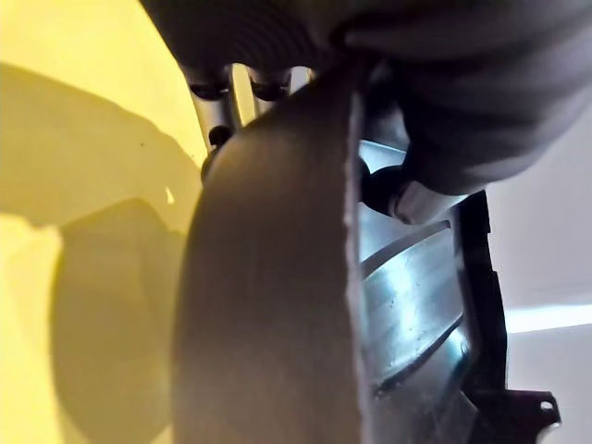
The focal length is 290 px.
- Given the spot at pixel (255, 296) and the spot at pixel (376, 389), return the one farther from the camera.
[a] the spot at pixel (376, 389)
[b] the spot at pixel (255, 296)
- [a]
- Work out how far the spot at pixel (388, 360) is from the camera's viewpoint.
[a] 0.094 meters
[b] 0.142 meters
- [b]
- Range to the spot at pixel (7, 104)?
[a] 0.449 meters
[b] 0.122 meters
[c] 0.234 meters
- [b]
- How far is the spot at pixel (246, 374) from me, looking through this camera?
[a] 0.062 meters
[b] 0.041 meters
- [a]
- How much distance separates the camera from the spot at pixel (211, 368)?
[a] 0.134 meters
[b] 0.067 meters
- [b]
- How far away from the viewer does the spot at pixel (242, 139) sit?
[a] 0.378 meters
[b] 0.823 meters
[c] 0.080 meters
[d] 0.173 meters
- [c]
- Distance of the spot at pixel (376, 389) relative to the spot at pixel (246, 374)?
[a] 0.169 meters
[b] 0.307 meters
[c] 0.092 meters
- [c]
